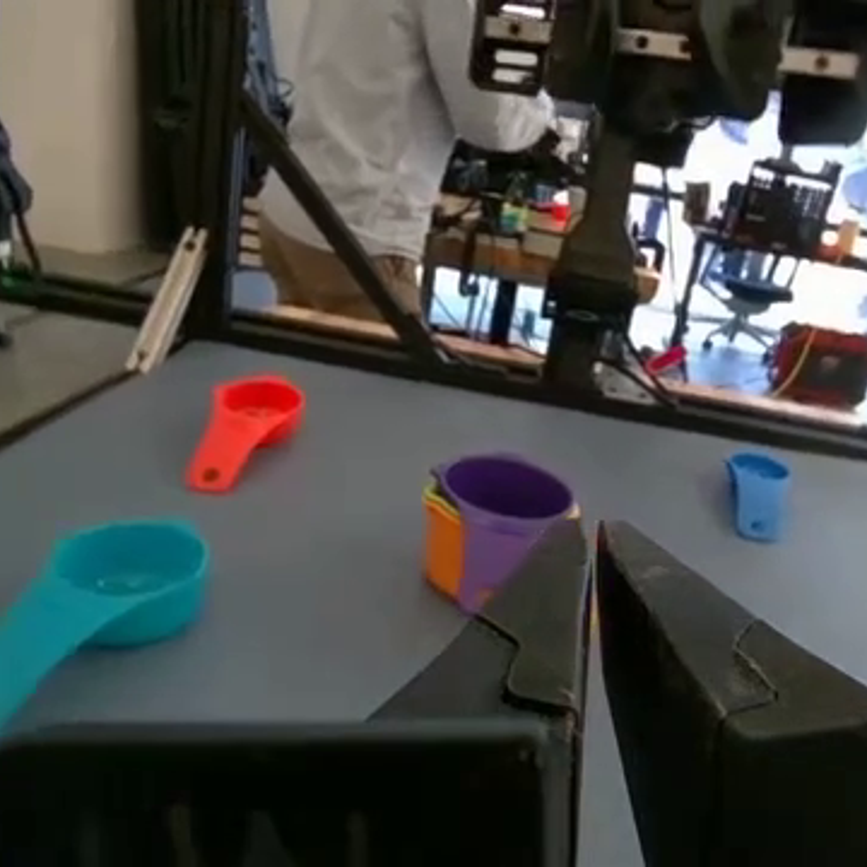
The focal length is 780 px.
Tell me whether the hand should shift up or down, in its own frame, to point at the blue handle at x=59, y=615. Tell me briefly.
Move down.
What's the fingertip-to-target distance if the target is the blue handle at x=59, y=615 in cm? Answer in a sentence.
Measured from the fingertips, the blue handle at x=59, y=615 is 30.4 centimeters away.
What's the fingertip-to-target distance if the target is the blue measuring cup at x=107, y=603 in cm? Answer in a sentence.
Measured from the fingertips, the blue measuring cup at x=107, y=603 is 30.3 centimeters away.
